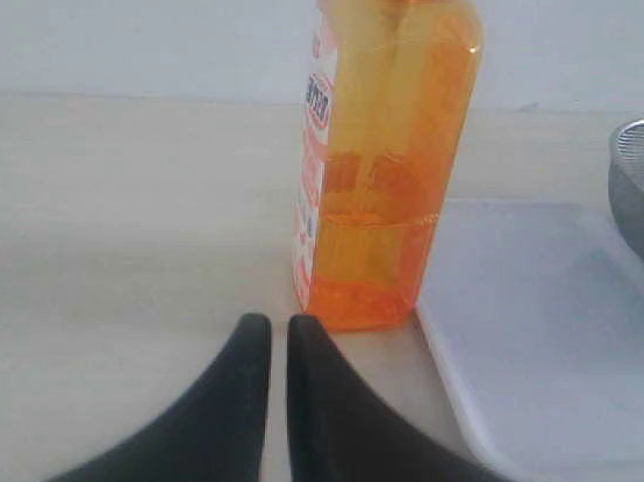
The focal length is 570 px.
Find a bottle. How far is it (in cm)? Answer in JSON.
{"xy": [398, 36], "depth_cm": 27.0}
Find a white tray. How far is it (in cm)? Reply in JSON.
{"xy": [539, 311], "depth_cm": 39.5}
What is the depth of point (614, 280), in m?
0.43
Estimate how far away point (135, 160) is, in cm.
54.4
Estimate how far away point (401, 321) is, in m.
0.38
